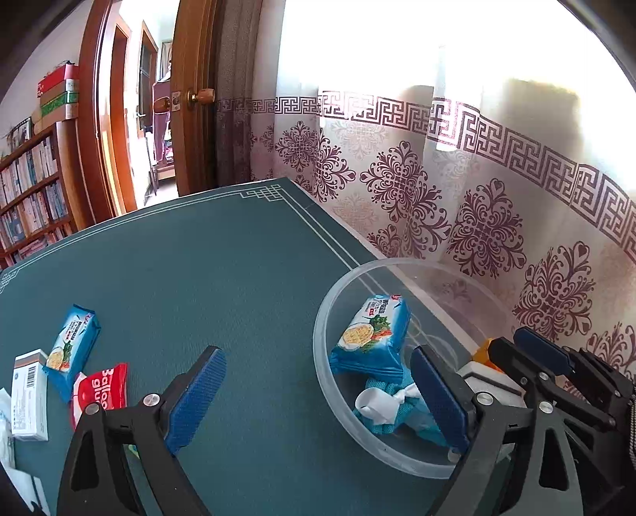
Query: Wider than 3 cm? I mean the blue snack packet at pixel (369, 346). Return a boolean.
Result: True
